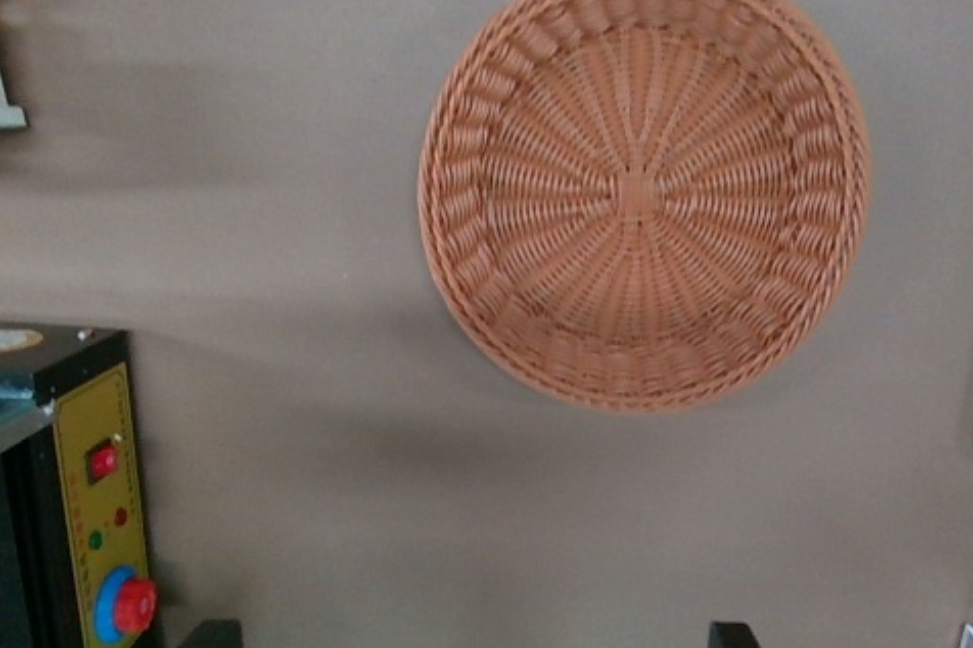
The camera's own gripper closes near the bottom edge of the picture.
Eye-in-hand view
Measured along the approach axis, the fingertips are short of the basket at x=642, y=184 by 0.417 meters.
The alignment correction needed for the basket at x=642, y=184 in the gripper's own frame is 0.086 meters right and 0.122 meters up.
